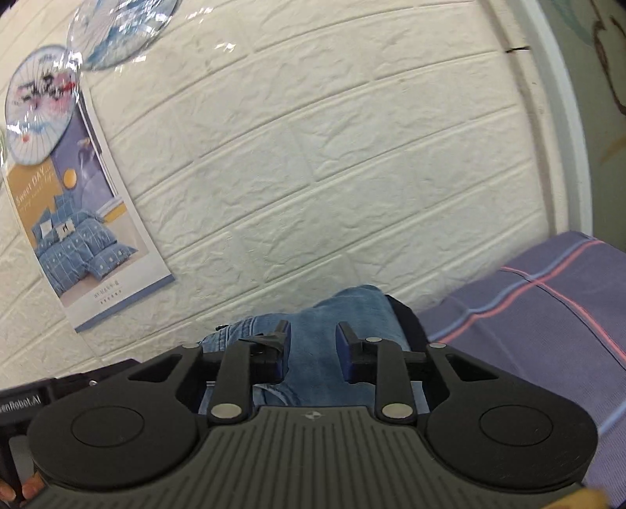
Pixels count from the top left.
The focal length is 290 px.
- distance from camera to point 238,127: 29.3 cm
- measured distance point 125,276 to point 381,23: 45.7 cm
- camera depth of point 330,286: 33.0 cm
- point 479,173 depth value: 31.4 cm
- point 125,276 z-depth: 31.5 cm
- point 223,403 depth: 5.8 cm
- point 381,23 depth estimate: 27.1 cm
